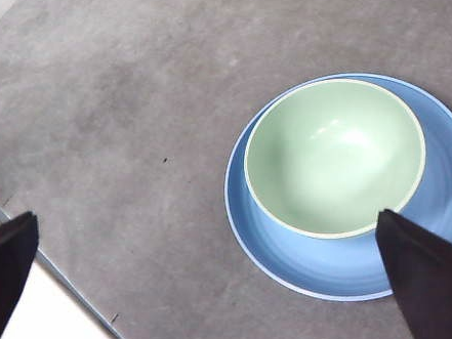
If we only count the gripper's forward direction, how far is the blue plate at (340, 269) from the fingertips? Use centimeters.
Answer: Roughly 18.5 centimeters.
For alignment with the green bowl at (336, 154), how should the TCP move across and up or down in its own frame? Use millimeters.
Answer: Aligning the claw with the green bowl at (336, 154) in gripper coordinates takes 115 millimeters to the right and 110 millimeters down.
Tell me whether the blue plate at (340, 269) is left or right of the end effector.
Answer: From what I can see, right.
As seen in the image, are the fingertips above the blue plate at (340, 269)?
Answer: Yes.
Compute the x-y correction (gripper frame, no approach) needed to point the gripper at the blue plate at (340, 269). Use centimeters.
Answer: In the gripper's frame, pointing the fingers straight at the blue plate at (340, 269) calls for a shift of 10.2 centimeters to the right and 16.9 centimeters down.
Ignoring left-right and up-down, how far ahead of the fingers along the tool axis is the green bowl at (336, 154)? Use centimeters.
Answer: Something like 26.8 centimeters.
